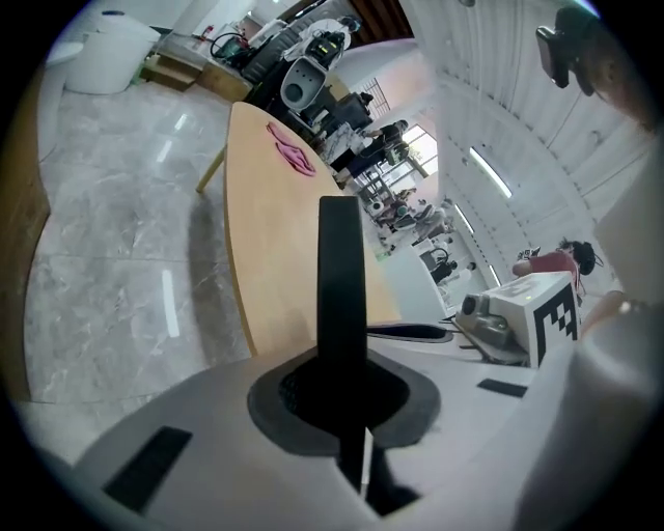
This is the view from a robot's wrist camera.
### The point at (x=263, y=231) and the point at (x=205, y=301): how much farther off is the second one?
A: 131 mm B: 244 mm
B

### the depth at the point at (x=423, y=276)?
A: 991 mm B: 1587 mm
A

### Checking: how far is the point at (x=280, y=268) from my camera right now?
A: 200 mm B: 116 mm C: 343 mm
A

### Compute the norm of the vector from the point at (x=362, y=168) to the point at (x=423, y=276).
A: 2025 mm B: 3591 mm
A

